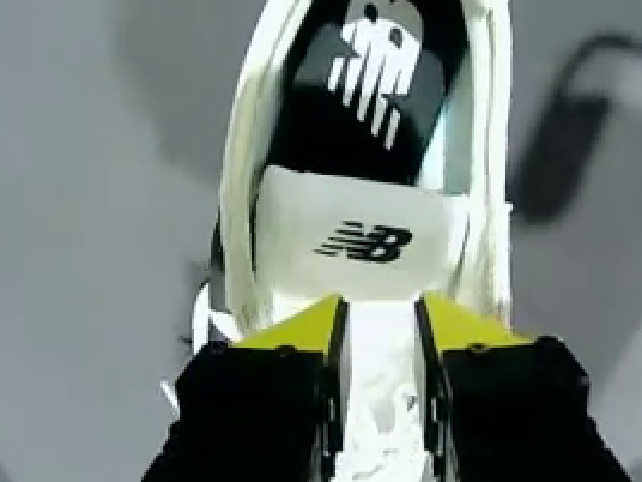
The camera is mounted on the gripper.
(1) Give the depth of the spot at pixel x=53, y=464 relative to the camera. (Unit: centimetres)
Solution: approx. 27.3 cm
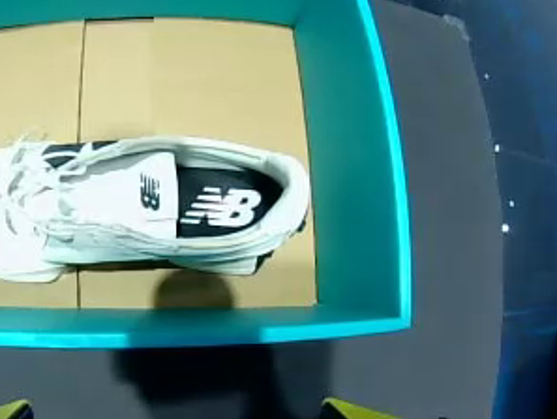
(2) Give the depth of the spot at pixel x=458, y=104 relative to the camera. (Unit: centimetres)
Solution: approx. 46.9 cm
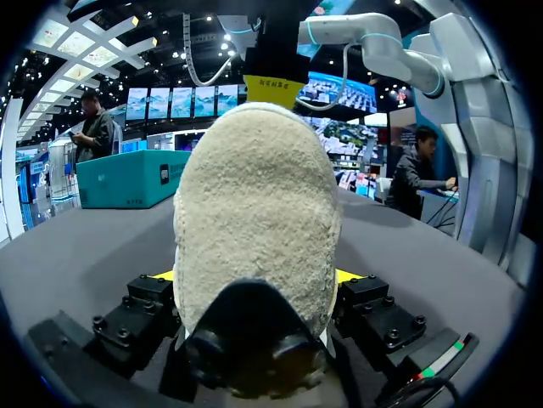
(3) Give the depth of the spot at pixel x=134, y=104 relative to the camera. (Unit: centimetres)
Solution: approx. 359.5 cm
